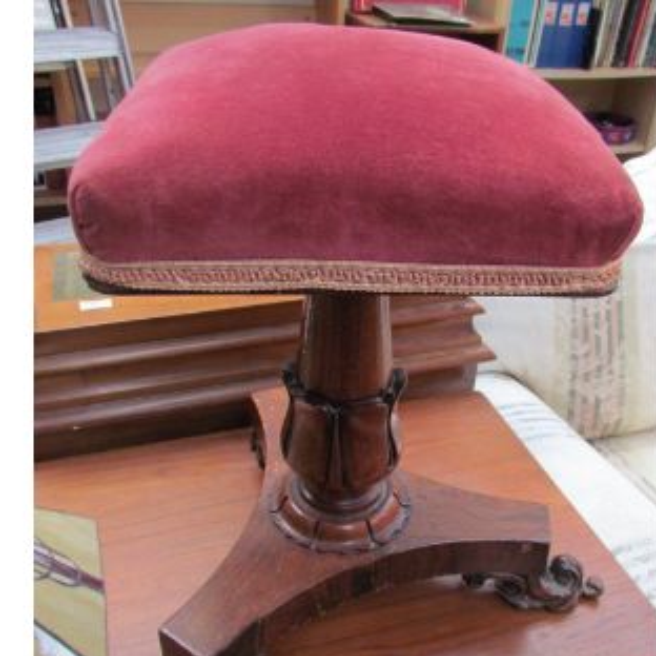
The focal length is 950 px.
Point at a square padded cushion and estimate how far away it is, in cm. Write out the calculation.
Location: (347, 171)
Edge pixels: (78, 162), (633, 188)
Apparent size = √((633 - 78)² + (188 - 162)²) = 556 px
Real size ≈ 31.9 cm
Depth = focal length · real size / apparent size = 950 · 31.9 / 556 = 54.5 cm
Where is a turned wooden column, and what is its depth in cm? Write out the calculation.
Location: (343, 427)
Edge pixels: (339, 549), (347, 293)
Apparent size = √((347 - 339)² + (549 - 293)²) = 256 px
Real size ≈ 20.1 cm
Depth = focal length · real size / apparent size = 950 · 20.1 / 256 = 74.6 cm
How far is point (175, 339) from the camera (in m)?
0.98
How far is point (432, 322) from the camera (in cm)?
107.1
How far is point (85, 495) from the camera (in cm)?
93.6
